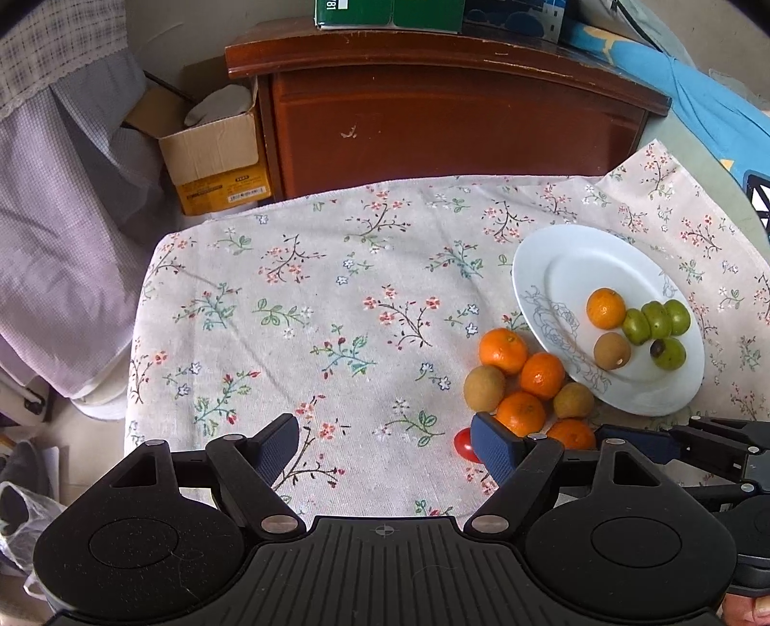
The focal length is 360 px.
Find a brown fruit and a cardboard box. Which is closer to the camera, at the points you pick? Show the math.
Brown fruit: at (485, 383), depth ~ 20.4 cm
Cardboard box: at (215, 162), depth ~ 37.3 cm
Comparison: 20.4 < 37.3
Closer: brown fruit
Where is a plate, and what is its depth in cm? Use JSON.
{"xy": [562, 264], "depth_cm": 29.3}
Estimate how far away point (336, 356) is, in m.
0.236
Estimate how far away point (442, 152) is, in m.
0.322
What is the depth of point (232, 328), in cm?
24.4
